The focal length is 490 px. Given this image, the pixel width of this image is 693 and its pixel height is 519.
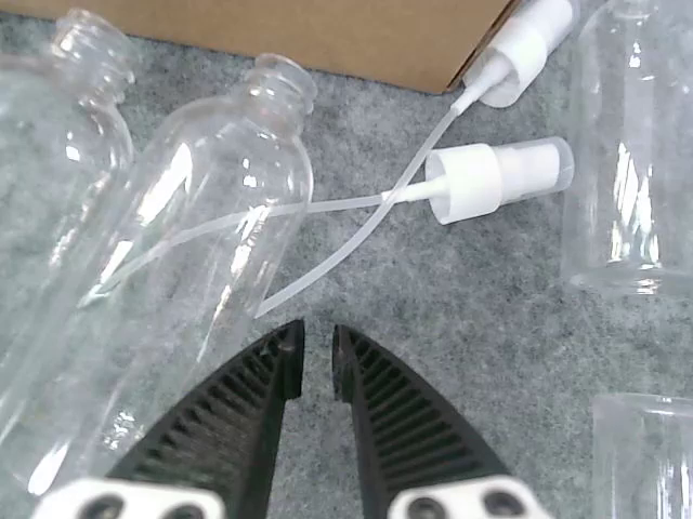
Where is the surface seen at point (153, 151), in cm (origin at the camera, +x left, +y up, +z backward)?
(6.1, 3.2, -14.7)

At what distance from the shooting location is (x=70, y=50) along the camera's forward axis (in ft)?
0.489

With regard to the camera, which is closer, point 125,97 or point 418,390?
point 418,390

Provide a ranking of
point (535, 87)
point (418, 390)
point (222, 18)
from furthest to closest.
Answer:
point (535, 87)
point (222, 18)
point (418, 390)

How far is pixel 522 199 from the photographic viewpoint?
0.533ft

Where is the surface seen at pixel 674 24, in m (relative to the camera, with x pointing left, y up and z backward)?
(-0.130, 0.097, -0.199)

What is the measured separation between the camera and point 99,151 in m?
0.144

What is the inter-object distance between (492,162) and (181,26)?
99 millimetres

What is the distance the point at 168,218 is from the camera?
0.144 m

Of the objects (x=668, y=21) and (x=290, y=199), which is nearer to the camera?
(x=290, y=199)

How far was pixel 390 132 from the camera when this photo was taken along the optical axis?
0.164 metres

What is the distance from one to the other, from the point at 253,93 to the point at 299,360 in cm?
8.8

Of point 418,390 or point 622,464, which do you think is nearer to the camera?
point 418,390

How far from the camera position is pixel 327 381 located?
145mm

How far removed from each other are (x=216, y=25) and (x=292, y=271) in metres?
0.074

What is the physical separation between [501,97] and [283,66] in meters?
0.075

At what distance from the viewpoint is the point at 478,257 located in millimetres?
160

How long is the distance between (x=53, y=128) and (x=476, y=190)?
0.414 ft

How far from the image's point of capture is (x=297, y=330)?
0.127 m

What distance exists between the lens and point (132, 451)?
0.085 metres

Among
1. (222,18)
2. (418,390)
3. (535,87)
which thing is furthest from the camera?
(535,87)

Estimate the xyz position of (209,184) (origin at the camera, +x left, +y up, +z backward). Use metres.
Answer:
(0.045, 0.023, -0.149)
